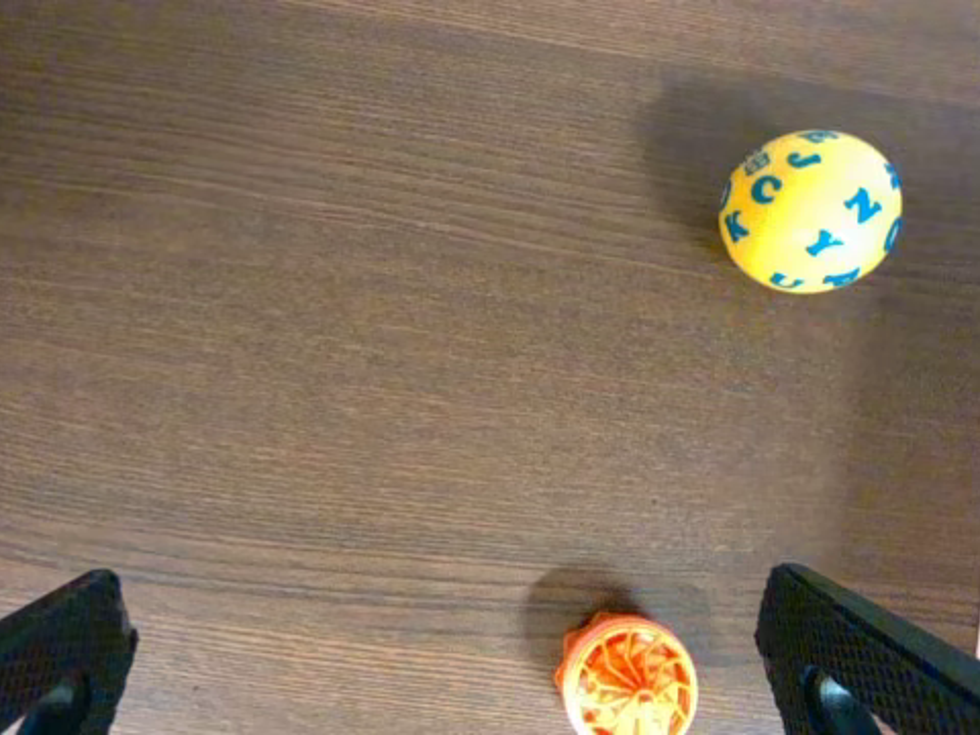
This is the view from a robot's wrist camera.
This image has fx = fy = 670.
If this photo were flipped horizontally, left to right, would the orange toy be on the left or right side of the yellow ball?
Right.

In a mirror-image copy of this photo, is the orange toy to the left or right of the yellow ball?
Right.

Scanning the photo bottom row first and moving up, which gets encountered earlier, the orange toy or the yellow ball?
The orange toy.

Treating the picture as a map oriented with south at the top, which is further south: the orange toy or the yellow ball?
The yellow ball.

